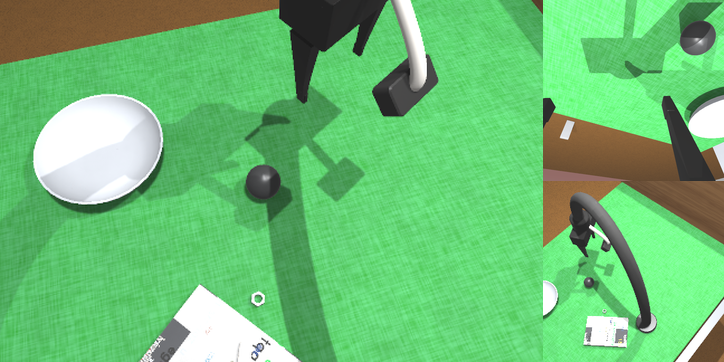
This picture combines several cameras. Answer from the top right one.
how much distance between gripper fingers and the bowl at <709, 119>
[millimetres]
365 millimetres
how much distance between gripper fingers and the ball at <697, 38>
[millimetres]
149 millimetres
